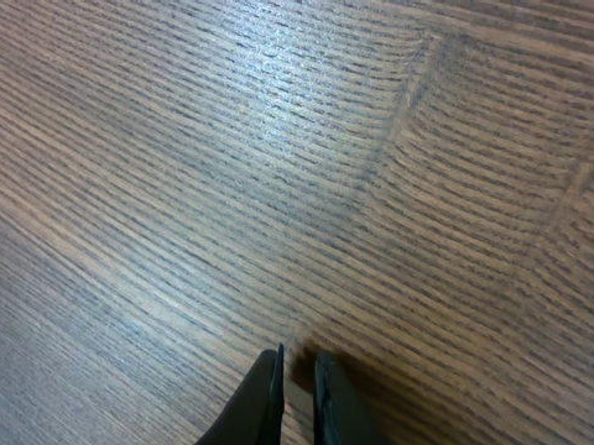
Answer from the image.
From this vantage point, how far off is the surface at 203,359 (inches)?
4.3 inches

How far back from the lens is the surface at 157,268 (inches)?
4.4 inches

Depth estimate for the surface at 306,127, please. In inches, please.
3.7 inches

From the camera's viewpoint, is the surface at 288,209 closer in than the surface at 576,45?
no

